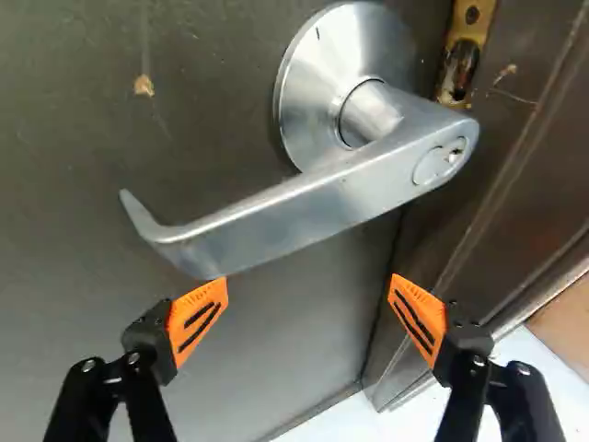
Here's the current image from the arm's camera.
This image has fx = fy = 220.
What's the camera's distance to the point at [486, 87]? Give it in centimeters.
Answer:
about 10.9 centimetres
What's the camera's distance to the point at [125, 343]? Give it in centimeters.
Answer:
about 10.2 centimetres
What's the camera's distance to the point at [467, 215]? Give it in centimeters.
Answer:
about 14.8 centimetres
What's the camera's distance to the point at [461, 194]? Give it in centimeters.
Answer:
about 14.6 centimetres
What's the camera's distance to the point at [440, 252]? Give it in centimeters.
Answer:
about 18.4 centimetres
